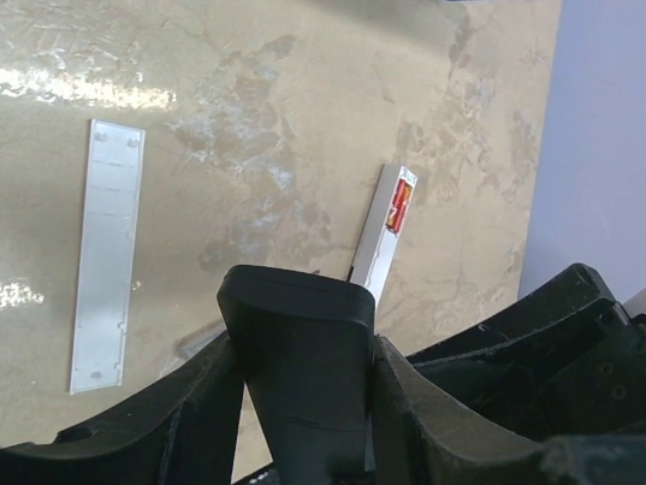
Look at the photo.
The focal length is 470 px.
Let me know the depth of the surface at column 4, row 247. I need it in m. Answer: Somewhere near 0.226 metres.
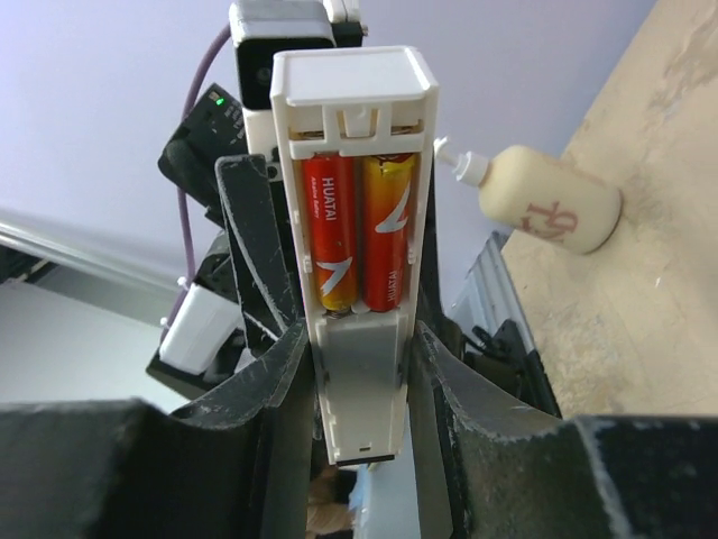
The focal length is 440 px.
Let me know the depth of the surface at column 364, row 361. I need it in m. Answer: Somewhere near 0.127 metres.
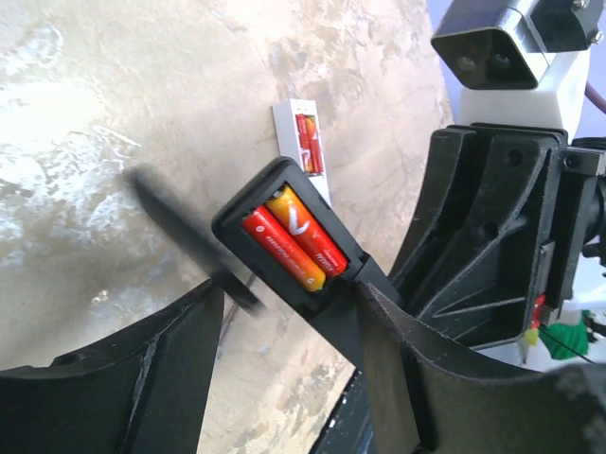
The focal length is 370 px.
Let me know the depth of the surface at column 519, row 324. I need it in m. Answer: Somewhere near 0.181 metres.
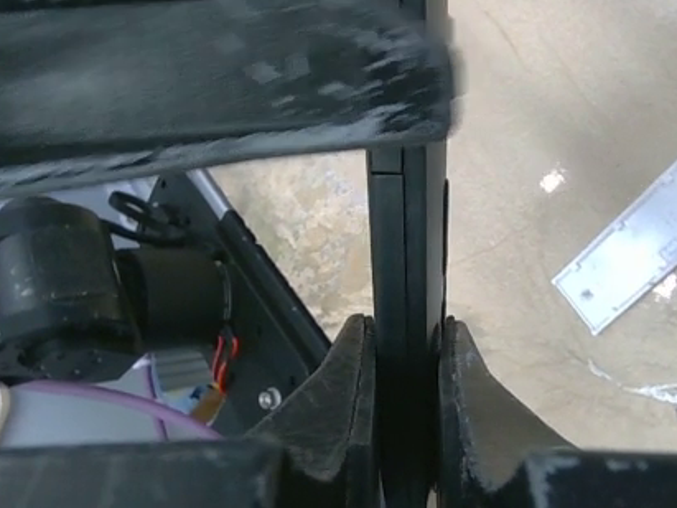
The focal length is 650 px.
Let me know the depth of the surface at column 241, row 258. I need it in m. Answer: Somewhere near 0.411 metres.
